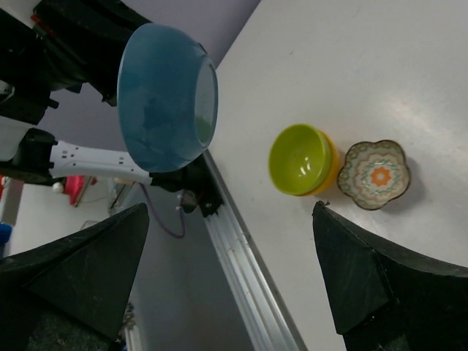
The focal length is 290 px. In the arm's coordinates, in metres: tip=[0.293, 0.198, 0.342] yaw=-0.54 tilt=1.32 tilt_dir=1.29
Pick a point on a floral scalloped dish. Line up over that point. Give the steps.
Floral scalloped dish: at (374, 177)
Going straight down, the gripper lands at: (421, 247)
Offset right in the image ≈ -0.041 m
Offset up in the image ≈ 0.102 m
Image right, in the arm's axes = (cos(yaw), sin(yaw)) = (cos(-0.54), sin(-0.54)) = (0.858, -0.514)
Image up, in the arm's axes = (-sin(yaw), cos(yaw)) = (0.514, 0.858)
Move = offset right × image right + offset up × image up = -0.041 × (0.858, -0.514) + 0.102 × (0.514, 0.858) = (0.017, 0.109) m
New position = tip + move = (0.293, 0.198) + (0.017, 0.109) = (0.310, 0.307) m
Distance to move = √(0.017² + 0.109²) = 0.110 m
Lined up already (within 0.02 m)? 0.110 ≥ 0.02, so no
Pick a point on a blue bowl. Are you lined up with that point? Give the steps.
Blue bowl: at (168, 82)
Going straight down, the gripper lands at: (421, 247)
Offset right in the image ≈ -0.035 m
Offset up in the image ≈ 0.086 m
Image right, in the arm's axes = (cos(yaw), sin(yaw)) = (cos(-0.54), sin(-0.54)) = (0.858, -0.514)
Image up, in the arm's axes = (-sin(yaw), cos(yaw)) = (0.514, 0.858)
Move = offset right × image right + offset up × image up = -0.035 × (0.858, -0.514) + 0.086 × (0.514, 0.858) = (0.014, 0.092) m
New position = tip + move = (0.293, 0.198) + (0.014, 0.092) = (0.307, 0.290) m
Distance to move = √(0.014² + 0.092²) = 0.093 m
Lined up (within 0.02 m)? 0.093 ≥ 0.02, so no
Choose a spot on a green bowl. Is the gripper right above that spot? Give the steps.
Green bowl: at (300, 162)
Going straight down, the gripper lands at: (421, 247)
Offset right in the image ≈ -0.146 m
Offset up in the image ≈ 0.147 m
Image right, in the arm's axes = (cos(yaw), sin(yaw)) = (cos(-0.54), sin(-0.54)) = (0.858, -0.514)
Image up, in the arm's axes = (-sin(yaw), cos(yaw)) = (0.514, 0.858)
Move = offset right × image right + offset up × image up = -0.146 × (0.858, -0.514) + 0.147 × (0.514, 0.858) = (-0.050, 0.201) m
New position = tip + move = (0.293, 0.198) + (-0.050, 0.201) = (0.243, 0.399) m
Distance to move = √((-0.050)² + 0.201²) = 0.207 m
Lined up (within 0.02 m)? 0.207 ≥ 0.02, so no
